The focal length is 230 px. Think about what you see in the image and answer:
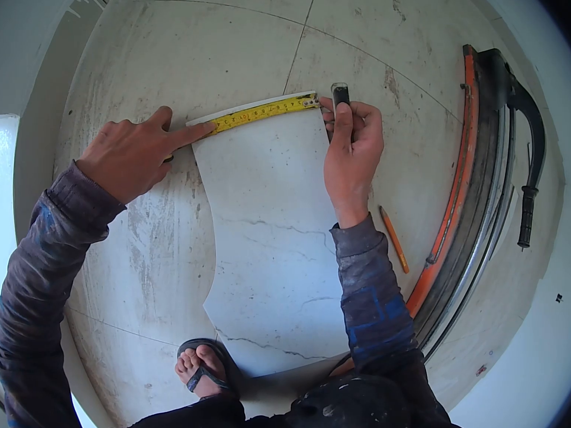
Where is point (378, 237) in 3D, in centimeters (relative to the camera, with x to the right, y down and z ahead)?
(11.4, 2.8, 26.2)

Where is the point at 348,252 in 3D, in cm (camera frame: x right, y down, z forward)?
(7.8, 4.7, 27.1)

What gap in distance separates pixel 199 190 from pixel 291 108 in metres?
0.166

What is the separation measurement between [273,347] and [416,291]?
0.327m

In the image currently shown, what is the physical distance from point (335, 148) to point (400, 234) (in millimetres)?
238

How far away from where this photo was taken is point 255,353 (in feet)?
1.246

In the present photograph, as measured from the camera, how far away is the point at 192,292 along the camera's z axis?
330 mm

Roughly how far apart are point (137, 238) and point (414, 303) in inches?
21.82

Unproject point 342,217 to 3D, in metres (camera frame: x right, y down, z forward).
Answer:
(0.066, 0.004, 0.262)

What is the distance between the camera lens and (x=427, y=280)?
41.2 cm

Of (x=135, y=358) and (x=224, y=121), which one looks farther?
(x=135, y=358)

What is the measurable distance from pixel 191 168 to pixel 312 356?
418 mm

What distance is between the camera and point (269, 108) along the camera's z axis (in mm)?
273

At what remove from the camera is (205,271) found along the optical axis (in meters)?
0.325

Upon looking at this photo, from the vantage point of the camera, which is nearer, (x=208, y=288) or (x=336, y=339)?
(x=208, y=288)

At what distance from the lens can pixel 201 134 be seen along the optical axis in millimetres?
246

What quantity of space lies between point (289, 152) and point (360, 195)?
0.109m

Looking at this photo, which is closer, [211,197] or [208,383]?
[211,197]

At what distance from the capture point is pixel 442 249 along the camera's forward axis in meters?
0.393

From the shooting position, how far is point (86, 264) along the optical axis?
10.79 inches

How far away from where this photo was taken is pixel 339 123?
247 mm
